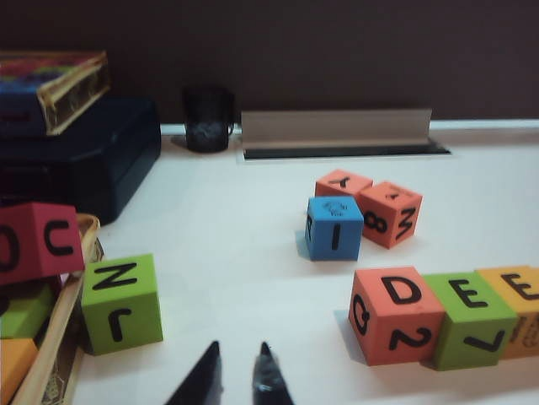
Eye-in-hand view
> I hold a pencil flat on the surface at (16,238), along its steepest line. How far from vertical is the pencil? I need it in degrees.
32°.
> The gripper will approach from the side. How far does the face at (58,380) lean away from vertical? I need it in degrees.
2°.
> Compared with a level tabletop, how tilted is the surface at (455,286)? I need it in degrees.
0°.
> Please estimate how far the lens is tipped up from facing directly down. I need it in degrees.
62°.
